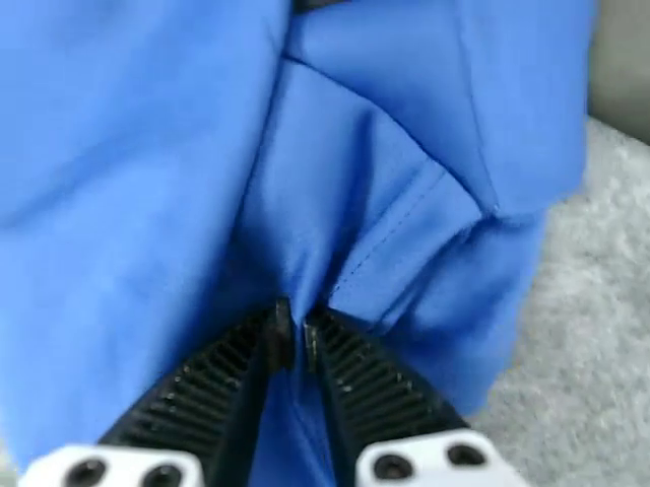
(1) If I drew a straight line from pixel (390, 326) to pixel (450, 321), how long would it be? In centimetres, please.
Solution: About 1.7 cm.
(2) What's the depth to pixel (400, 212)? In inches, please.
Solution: About 5.1 in.
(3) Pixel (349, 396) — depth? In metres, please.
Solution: About 0.091 m.
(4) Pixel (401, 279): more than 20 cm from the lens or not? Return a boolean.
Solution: False
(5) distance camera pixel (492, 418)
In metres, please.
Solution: About 0.147 m.
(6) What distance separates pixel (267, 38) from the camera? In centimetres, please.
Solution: About 12.1 cm.
